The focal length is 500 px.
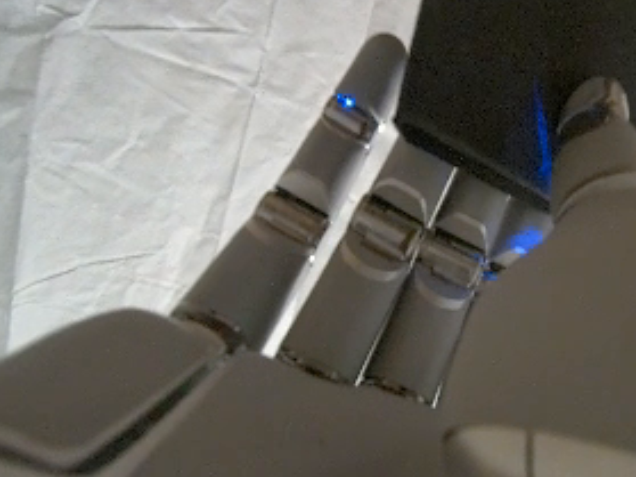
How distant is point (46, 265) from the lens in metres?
0.692

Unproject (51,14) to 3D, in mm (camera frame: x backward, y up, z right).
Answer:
(-611, 204, -249)

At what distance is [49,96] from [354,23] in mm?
337

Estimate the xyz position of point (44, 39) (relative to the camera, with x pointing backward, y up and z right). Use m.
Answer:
(-0.617, 0.182, -0.258)

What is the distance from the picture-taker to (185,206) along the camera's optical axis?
2.277 feet

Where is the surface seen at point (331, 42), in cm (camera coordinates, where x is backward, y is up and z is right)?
(-66.3, 22.6, 2.4)

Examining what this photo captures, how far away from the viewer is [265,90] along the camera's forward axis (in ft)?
2.186

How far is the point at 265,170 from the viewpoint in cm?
69.6

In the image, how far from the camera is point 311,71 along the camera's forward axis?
0.669 m

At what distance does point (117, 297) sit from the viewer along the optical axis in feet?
2.349

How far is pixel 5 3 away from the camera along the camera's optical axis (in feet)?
1.980

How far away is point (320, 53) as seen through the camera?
0.665 m

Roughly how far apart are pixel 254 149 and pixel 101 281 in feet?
0.763

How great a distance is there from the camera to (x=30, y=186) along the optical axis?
66.1 centimetres
